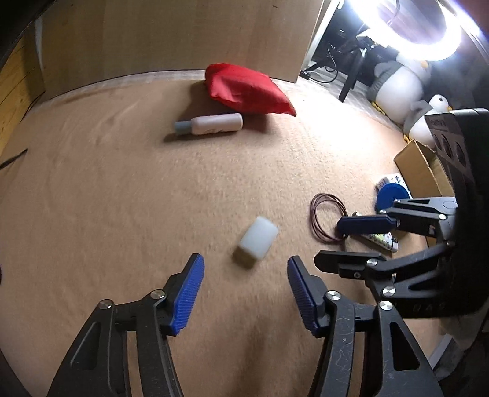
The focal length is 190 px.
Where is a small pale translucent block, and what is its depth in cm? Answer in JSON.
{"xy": [257, 240], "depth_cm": 13.9}
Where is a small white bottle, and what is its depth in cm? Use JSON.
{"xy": [219, 123], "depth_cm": 18.0}
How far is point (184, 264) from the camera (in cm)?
13.0
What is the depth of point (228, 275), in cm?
13.4
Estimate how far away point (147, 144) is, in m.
0.169
